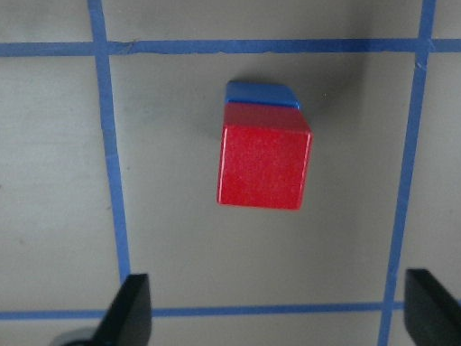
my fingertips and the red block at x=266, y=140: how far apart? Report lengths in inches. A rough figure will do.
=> Approx. 3 in.
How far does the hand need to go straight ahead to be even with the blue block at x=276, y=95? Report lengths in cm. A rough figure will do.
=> Approx. 13 cm.
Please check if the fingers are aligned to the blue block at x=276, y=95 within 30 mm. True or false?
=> False.
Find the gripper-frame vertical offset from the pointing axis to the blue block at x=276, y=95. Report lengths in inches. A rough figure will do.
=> Up 3 in.
